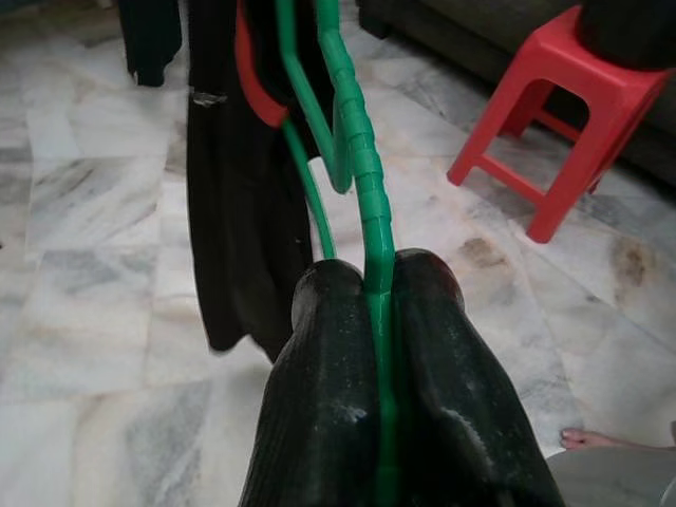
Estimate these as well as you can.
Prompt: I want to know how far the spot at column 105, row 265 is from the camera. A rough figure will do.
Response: 100 centimeters

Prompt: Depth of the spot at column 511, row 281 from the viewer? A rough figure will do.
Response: 110 centimeters

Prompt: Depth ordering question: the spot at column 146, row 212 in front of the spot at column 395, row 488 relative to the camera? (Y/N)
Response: N

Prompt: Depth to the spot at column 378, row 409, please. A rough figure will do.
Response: 6 centimeters

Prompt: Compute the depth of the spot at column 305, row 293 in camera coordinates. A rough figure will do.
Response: 8 centimeters

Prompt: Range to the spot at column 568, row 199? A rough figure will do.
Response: 107 centimeters

